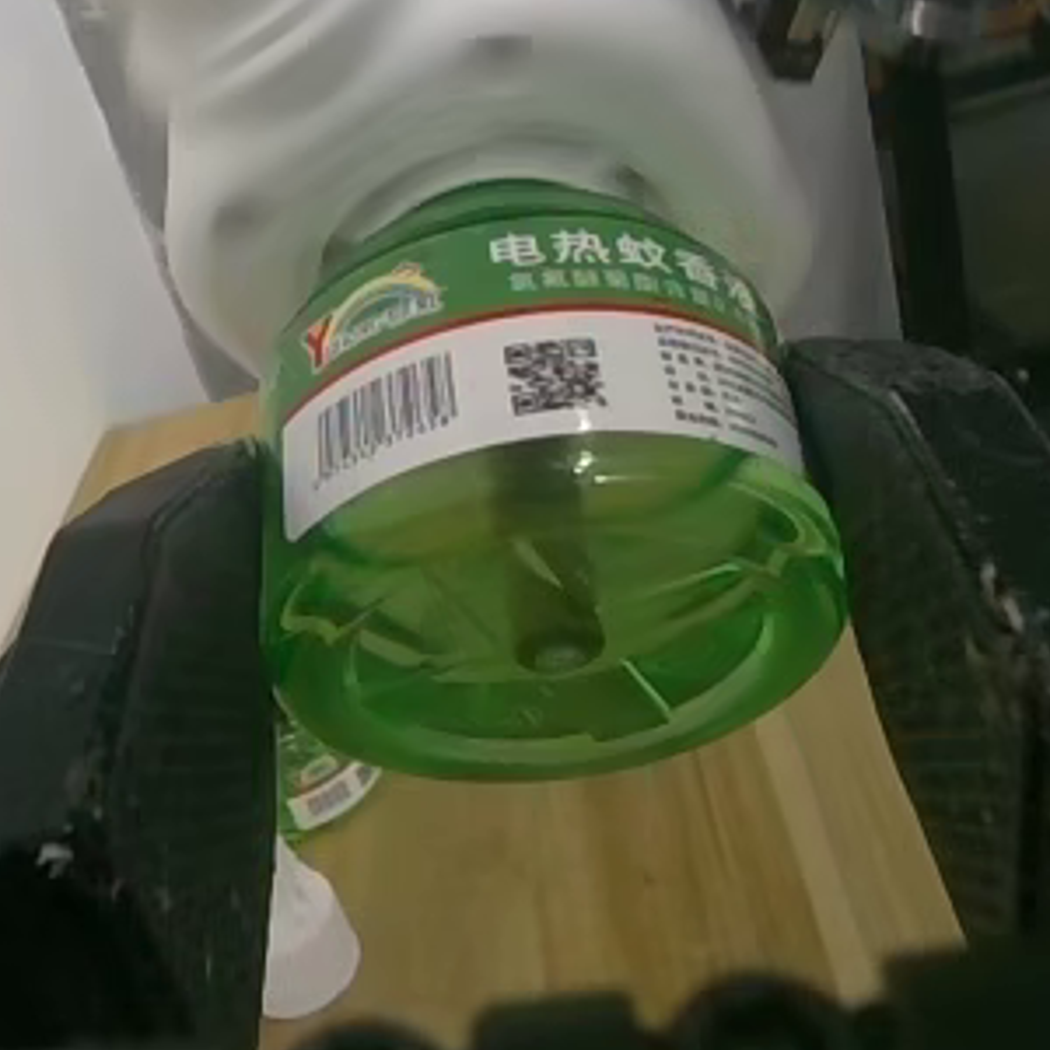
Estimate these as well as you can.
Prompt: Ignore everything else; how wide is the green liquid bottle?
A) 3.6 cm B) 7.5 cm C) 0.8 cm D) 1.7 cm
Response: A

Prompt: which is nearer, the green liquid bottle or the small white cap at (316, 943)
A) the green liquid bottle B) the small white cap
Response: A

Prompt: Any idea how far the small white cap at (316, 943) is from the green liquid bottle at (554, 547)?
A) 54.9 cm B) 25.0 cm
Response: B

